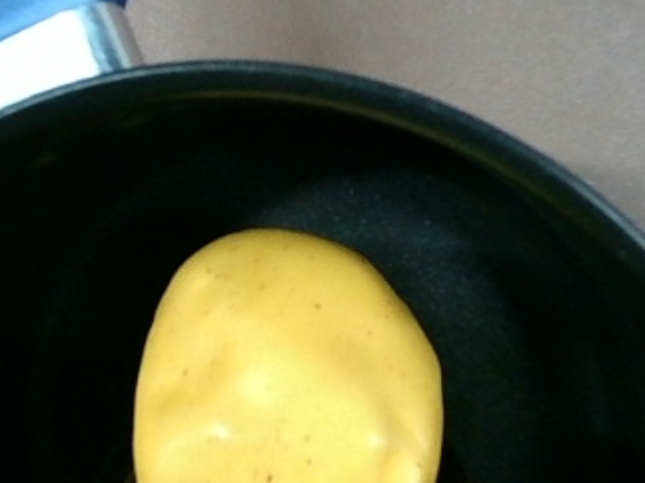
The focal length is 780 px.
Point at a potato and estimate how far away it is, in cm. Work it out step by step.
Location: (284, 414)
Opposite edges: (134, 451), (440, 451)
Apparent size = 440 − 134 = 306 px
Actual size ≈ 5.1 cm
Distance from the camera = focal length × actual size / apparent size = 780 × 5.1 / 306 = 13.0 cm
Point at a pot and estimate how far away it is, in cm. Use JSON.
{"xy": [590, 314], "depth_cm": 17.2}
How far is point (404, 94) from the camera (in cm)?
10.3
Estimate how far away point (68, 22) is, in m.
0.12
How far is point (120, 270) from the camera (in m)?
0.19
